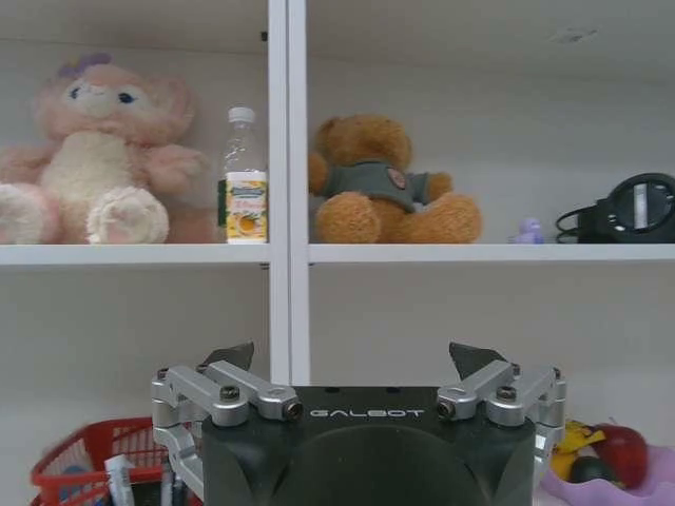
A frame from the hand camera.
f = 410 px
Give the depth of the spot at pixel <281, 348> relative to the camera.
40.2 cm
What is the Euclidean distance between the spot at pixel <518, 144> and the spot at pixel <281, 348>?
57.0 cm
How far is the spot at pixel <559, 478> to the spot at pixel <570, 462>?
3.9 cm
Tell me the distance between the camera and the spot at pixel <559, 478>.
54.3 cm
How far does the spot at pixel <609, 214> sit from the spot at pixel <159, 477>?
64.2 cm
